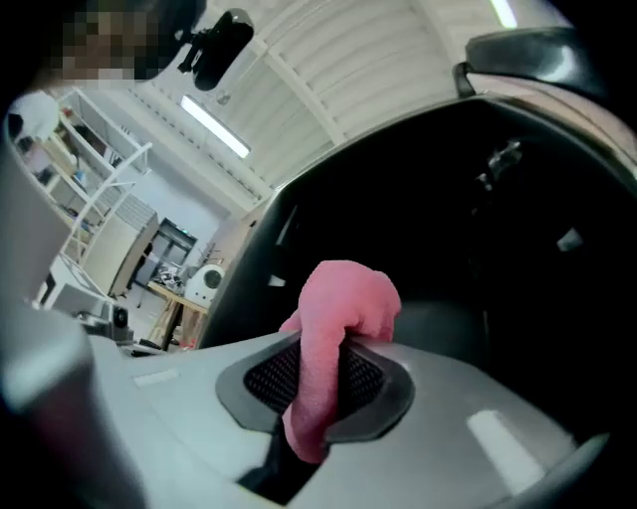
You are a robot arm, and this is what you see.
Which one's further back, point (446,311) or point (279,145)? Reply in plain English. It's point (279,145).
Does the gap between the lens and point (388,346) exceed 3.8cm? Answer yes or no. Yes.
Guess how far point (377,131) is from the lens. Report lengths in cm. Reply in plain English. About 14.2cm.
